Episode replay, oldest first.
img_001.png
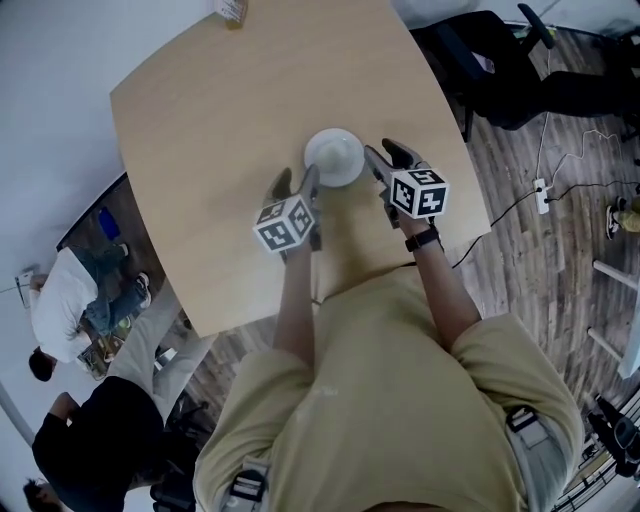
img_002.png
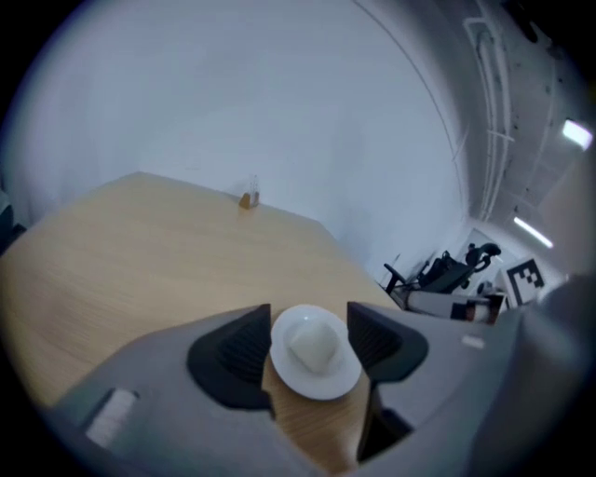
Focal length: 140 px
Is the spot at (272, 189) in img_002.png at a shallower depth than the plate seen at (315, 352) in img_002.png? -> No.
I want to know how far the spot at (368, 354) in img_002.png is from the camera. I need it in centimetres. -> 6.3
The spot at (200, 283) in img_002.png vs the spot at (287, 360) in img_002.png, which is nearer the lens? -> spot at (287, 360) in img_002.png
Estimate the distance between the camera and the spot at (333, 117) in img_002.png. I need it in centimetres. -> 56.4
